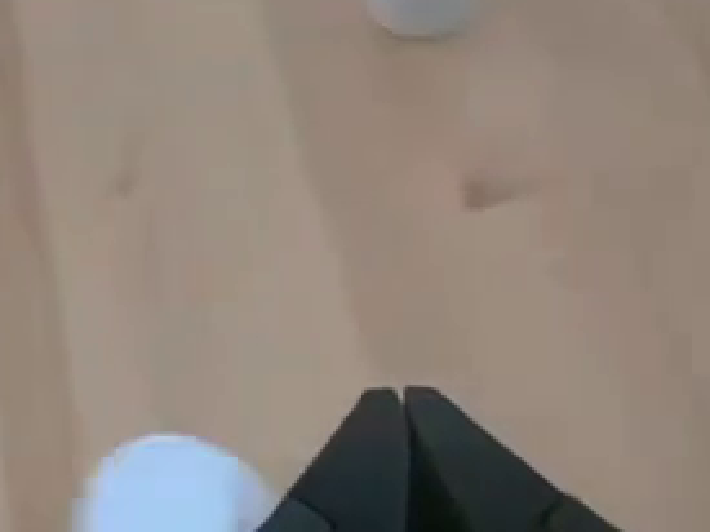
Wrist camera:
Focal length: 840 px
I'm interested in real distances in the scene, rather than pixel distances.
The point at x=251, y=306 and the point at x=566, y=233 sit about 10 centimetres from each other.
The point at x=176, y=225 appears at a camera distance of 29 centimetres.
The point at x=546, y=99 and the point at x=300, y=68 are 9 centimetres apart.
